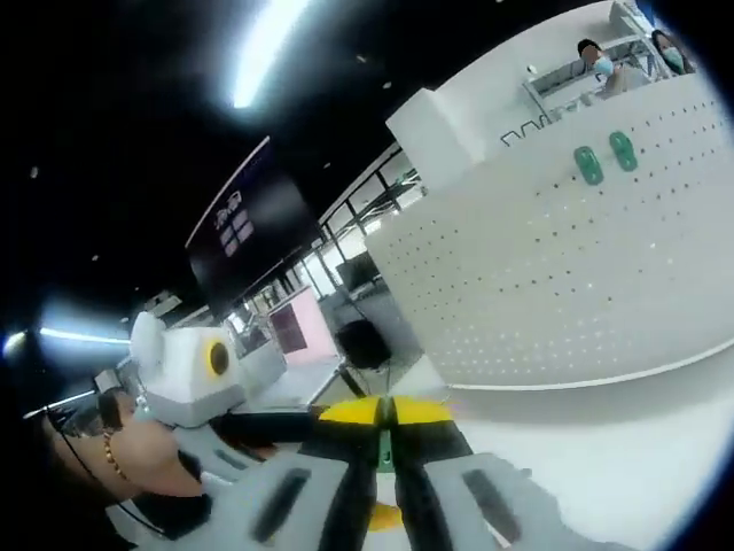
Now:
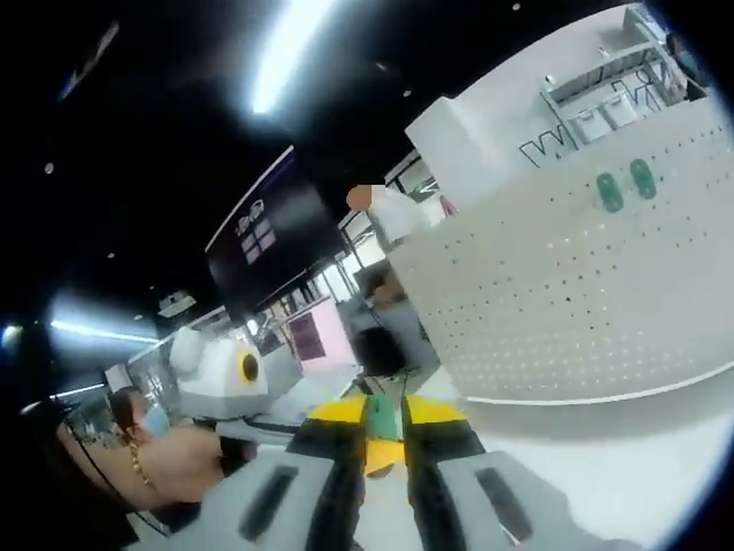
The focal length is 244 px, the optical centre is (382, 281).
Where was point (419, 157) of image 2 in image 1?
[400, 149]
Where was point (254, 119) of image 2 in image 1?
[233, 114]
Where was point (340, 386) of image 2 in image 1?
[322, 377]
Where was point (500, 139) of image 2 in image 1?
[482, 129]
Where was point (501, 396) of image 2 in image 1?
[486, 382]
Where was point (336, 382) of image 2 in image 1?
[318, 374]
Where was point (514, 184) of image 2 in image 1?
[489, 160]
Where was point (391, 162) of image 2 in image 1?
[372, 155]
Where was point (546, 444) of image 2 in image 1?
[535, 430]
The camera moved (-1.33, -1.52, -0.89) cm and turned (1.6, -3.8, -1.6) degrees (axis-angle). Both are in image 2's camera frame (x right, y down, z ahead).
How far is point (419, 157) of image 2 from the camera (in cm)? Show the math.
In image 1: (400, 149)
Lens distortion: too large to triangulate
Estimated depth ≈ 361.4 cm
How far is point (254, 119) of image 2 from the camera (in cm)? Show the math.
In image 1: (233, 114)
Lens distortion: too large to triangulate
Estimated depth ≈ 165.7 cm
